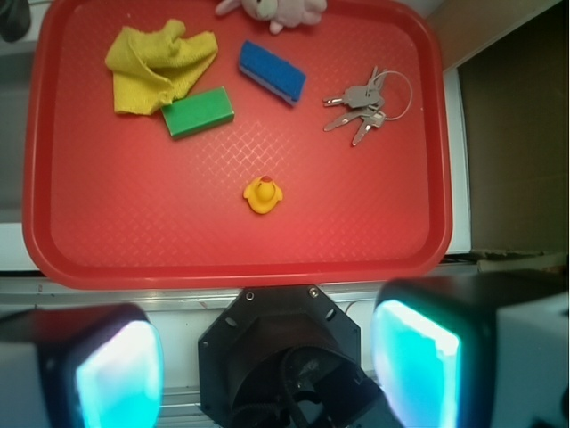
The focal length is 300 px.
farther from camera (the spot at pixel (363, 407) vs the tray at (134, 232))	The tray at (134, 232)
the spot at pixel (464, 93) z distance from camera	0.328 metres
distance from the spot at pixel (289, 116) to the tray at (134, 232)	0.179 metres
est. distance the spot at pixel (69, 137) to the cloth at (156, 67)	0.100 metres
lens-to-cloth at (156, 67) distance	0.241 metres
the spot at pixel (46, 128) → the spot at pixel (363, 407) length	0.338 metres
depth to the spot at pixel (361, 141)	0.297 metres
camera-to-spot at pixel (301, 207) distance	0.284 metres
